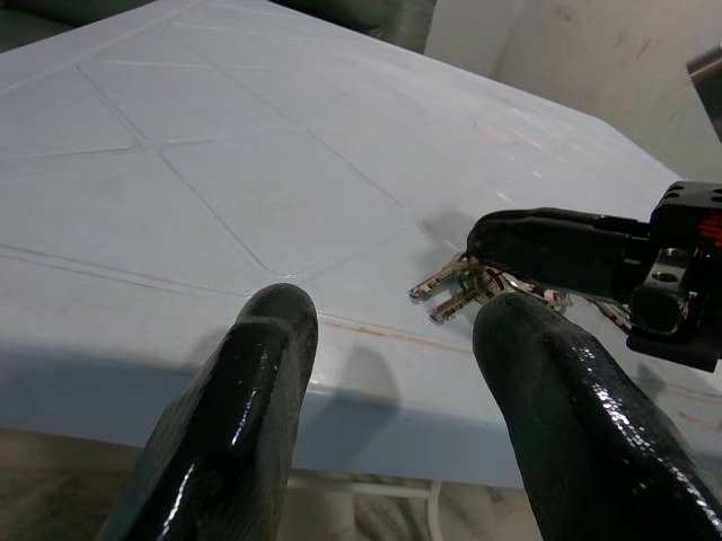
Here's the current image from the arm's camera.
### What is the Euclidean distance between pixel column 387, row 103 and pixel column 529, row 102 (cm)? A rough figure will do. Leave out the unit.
39

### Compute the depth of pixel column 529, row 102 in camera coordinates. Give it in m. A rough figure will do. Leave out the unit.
0.74

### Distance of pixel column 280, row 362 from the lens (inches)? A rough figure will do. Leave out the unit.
3

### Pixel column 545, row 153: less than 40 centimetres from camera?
No.

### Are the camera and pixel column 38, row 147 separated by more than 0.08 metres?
Yes.

